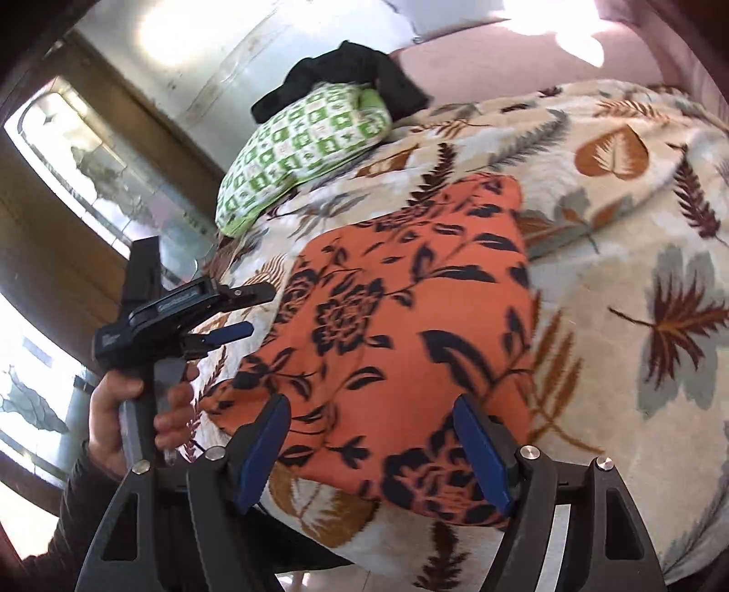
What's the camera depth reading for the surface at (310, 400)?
0.20 m
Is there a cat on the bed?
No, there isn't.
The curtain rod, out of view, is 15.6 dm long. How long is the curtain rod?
The curtain rod is 15.6 dm long.
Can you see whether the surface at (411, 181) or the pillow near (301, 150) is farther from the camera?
The pillow near (301, 150)
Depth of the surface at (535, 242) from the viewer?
0.22 m
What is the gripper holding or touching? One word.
Pillow
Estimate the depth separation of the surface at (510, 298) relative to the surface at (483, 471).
0.07 m
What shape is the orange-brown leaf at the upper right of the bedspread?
Heart-shaped
